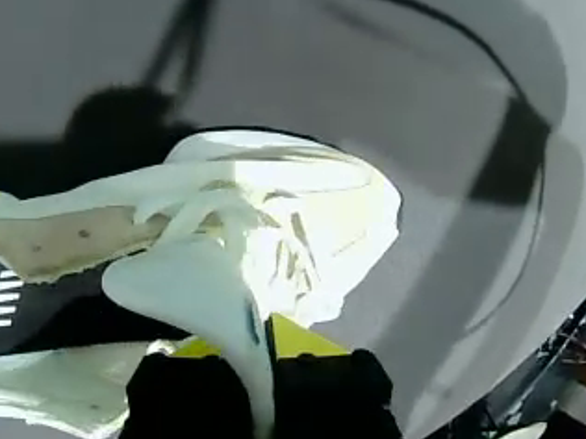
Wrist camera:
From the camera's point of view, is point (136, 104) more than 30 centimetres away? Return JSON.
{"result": false}
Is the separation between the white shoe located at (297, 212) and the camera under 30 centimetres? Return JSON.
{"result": true}
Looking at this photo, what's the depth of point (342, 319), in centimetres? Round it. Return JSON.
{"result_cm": 28}
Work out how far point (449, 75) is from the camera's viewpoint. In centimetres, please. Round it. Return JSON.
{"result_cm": 27}
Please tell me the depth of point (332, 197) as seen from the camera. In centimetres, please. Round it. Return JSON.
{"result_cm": 18}
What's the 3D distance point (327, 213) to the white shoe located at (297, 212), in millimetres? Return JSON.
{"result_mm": 18}
